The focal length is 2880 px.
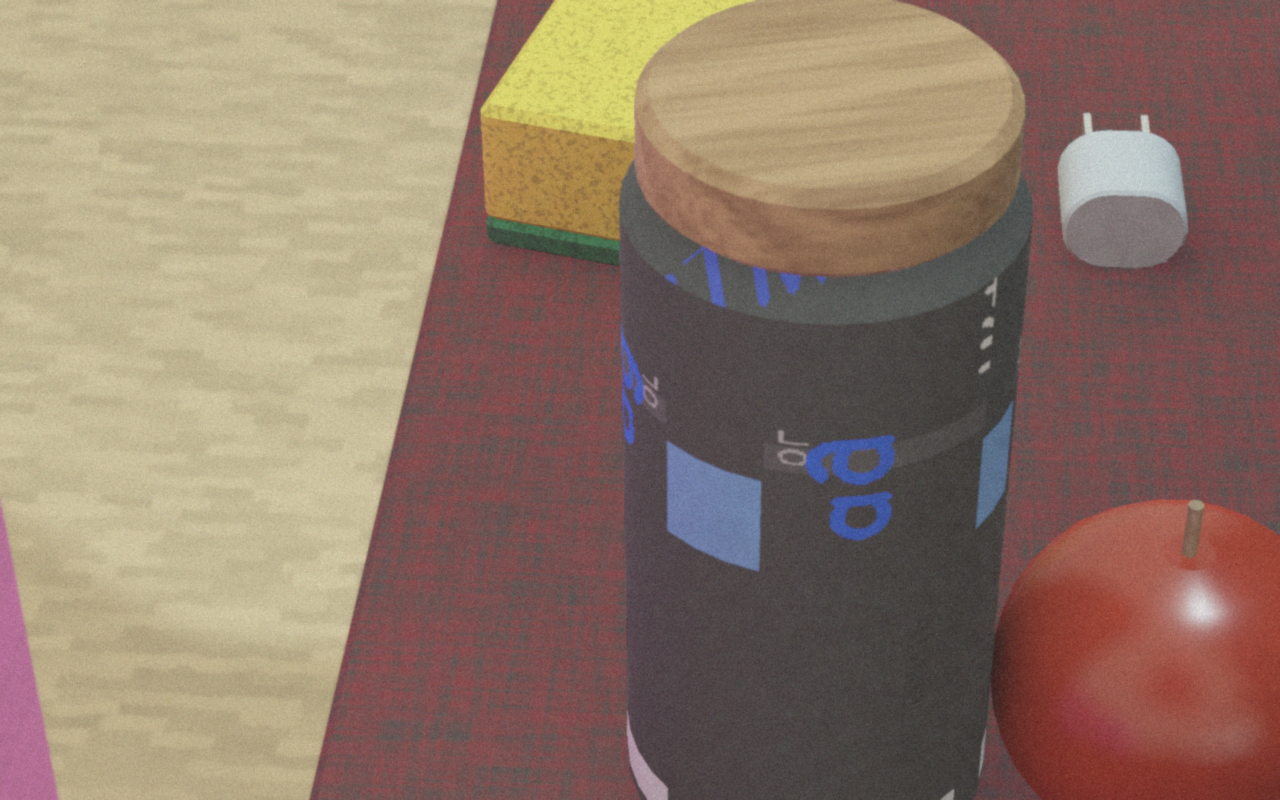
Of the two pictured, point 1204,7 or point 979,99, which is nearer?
point 979,99

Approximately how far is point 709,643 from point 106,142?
1.848m

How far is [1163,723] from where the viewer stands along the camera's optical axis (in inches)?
17.95

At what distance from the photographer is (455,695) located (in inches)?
20.57

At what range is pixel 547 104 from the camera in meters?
0.611

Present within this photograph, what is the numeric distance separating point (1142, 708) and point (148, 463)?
1530 millimetres

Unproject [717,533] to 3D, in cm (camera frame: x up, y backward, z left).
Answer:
(-2.0, -43.7, -1.2)

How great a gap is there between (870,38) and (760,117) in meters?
0.027

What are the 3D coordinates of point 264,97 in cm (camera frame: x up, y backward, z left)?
(23.9, -228.3, 29.7)

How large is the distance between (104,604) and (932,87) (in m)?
1.466

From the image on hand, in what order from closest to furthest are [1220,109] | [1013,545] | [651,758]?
[651,758], [1013,545], [1220,109]

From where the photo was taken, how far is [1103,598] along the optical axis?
0.464 metres

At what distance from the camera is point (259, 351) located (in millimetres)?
2025

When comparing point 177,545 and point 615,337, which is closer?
point 615,337

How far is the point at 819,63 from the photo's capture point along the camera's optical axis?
42.3 centimetres

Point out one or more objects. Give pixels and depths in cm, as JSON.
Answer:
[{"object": "jar", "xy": [818, 400], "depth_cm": 41.5}]

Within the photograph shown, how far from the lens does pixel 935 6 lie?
0.709 meters

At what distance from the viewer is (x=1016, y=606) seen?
479mm
